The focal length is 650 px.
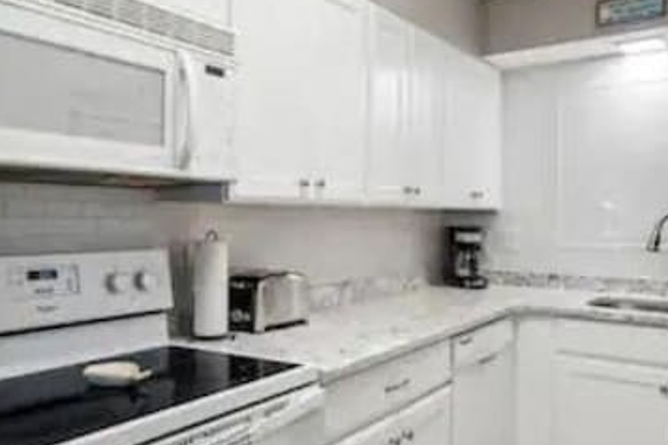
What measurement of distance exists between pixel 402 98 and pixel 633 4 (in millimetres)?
1172

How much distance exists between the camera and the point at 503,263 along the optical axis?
3553 mm

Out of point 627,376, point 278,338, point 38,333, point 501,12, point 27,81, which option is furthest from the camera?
point 501,12

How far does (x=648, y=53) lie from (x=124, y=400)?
9.54 ft

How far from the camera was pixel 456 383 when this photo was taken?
2309 millimetres

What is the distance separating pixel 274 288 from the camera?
6.89 feet

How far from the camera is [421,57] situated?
280cm

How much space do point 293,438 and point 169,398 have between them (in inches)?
13.2

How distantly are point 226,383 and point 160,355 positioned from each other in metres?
0.36

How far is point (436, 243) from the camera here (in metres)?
3.48

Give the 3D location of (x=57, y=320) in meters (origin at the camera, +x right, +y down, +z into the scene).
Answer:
(-0.68, 0.24, 1.61)

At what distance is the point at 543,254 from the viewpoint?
11.3 ft

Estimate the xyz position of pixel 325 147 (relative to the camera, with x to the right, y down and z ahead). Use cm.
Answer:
(-3, -25, 220)

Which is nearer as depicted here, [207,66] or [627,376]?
[207,66]

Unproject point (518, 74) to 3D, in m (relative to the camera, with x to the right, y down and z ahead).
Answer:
(1.01, -0.81, 3.55)

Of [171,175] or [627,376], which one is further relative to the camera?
[627,376]

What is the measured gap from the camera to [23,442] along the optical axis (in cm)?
106

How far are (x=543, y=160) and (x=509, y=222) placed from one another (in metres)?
0.37

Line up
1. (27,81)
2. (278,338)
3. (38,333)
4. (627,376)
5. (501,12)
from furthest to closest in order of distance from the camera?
(501,12)
(627,376)
(278,338)
(38,333)
(27,81)

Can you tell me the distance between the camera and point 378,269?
9.79ft

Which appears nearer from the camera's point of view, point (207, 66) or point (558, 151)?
point (207, 66)

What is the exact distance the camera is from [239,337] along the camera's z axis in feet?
6.48

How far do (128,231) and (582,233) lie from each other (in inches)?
92.4
